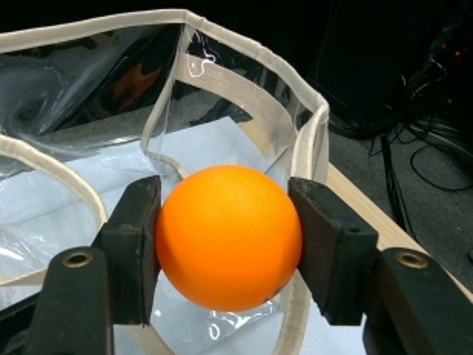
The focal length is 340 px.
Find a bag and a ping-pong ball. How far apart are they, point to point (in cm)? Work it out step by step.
Bag: at (26, 119), depth ≈ 26.6 cm
Ping-pong ball: at (228, 229), depth ≈ 8.2 cm
Difference in the image plane ≈ 15.7 cm
Depth difference = 26.6 - 8.2 = 18.4 cm
Total distance = sqrt(difference in the image plane^2 + depth difference^2) = sqrt(15.7^2 + 18.4^2) = 24.2 cm
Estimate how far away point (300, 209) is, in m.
0.093
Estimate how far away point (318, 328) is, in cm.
30.1
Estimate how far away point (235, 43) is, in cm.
27.2
